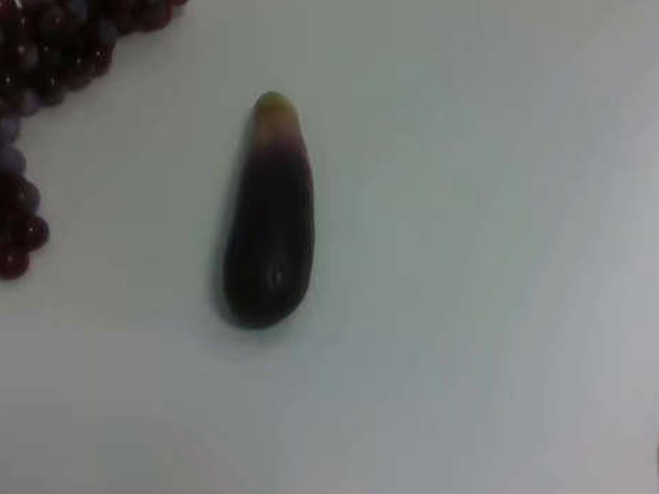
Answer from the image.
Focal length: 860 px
Query: Is the eggplant @ (267, 221) nearer the camera than the spot at pixel (458, 116) is?
1. No 2. Yes
Result: 2.
Query: Is the spot at pixel (46, 115) nearer the camera than the spot at pixel (592, 309) is?
1. No 2. Yes
Result: 1.
Query: Is the spot at pixel (16, 81) nearer the camera than the spot at pixel (276, 374) is?
1. Yes 2. No
Result: 2.
Query: Is the spot at pixel (542, 470) nearer the camera than the spot at pixel (342, 251) is?
1. Yes 2. No
Result: 1.
